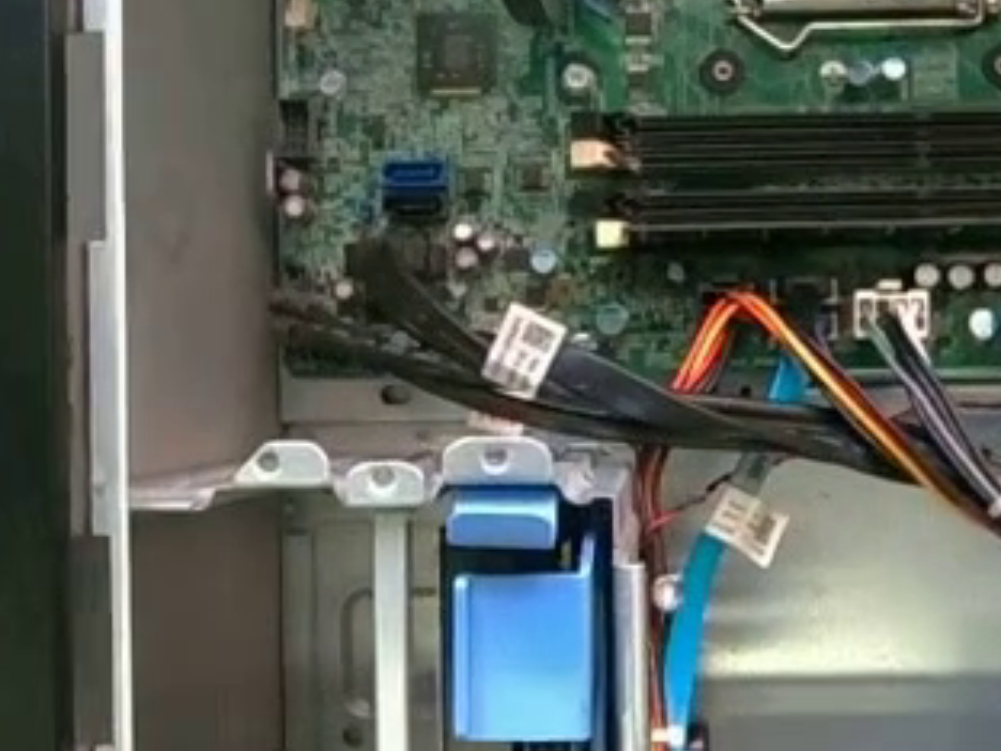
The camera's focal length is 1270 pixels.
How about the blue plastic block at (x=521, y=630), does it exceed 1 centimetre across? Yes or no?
yes

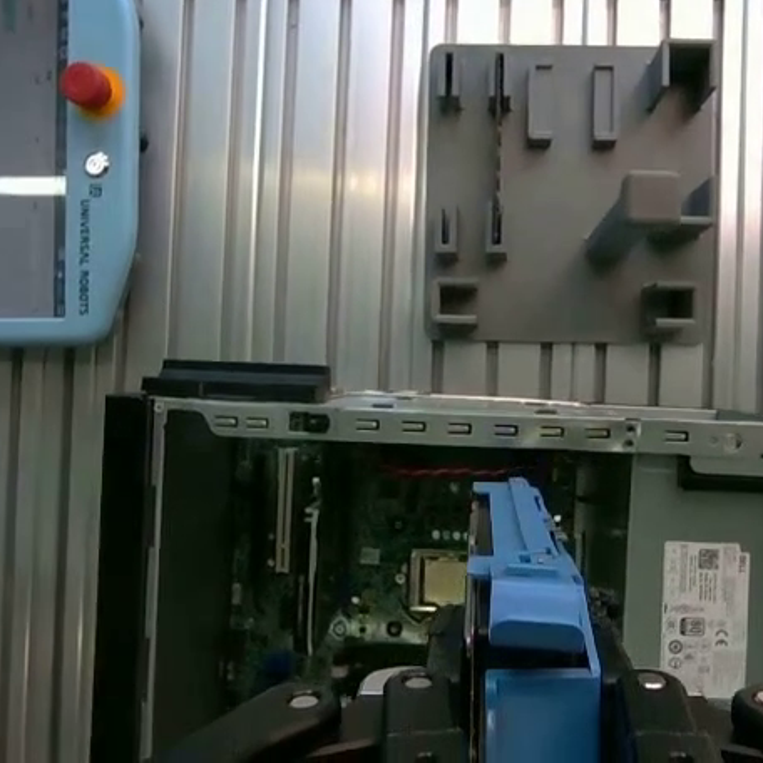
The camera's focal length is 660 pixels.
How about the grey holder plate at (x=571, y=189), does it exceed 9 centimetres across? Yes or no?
yes

